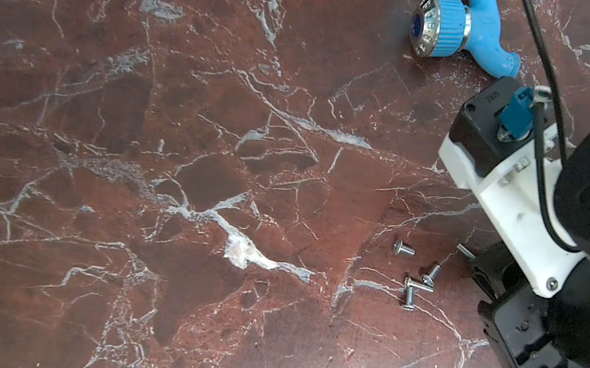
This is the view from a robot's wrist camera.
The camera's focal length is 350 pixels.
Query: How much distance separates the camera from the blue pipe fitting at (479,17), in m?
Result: approx. 0.261 metres
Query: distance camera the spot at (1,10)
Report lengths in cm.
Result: approx. 29.9 centimetres
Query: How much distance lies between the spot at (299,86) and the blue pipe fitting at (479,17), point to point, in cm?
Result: approx. 14.4 centimetres
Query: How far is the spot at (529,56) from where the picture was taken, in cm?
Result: approx. 28.3 centimetres
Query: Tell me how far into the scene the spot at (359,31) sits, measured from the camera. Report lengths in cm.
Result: approx. 29.0 centimetres
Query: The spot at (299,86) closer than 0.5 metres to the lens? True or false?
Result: true
